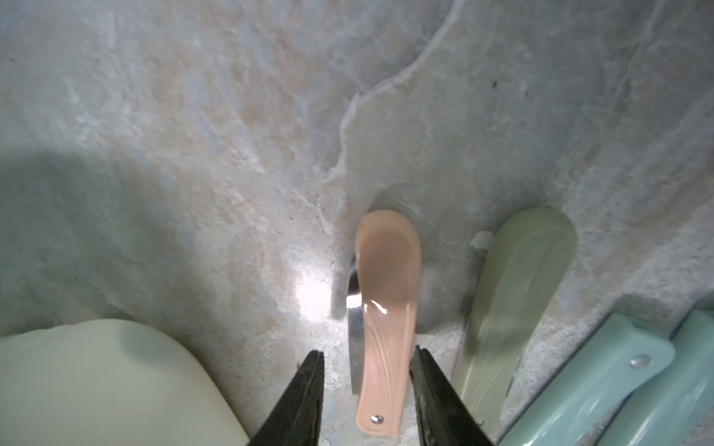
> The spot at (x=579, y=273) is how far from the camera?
About 86 mm.
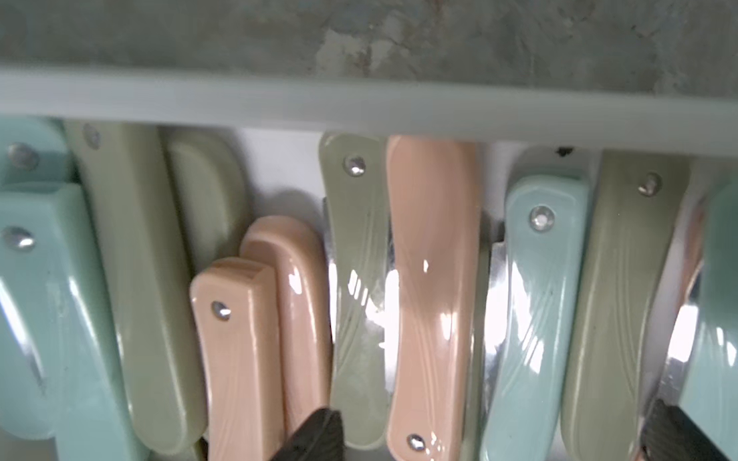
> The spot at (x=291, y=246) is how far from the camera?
About 130 mm.
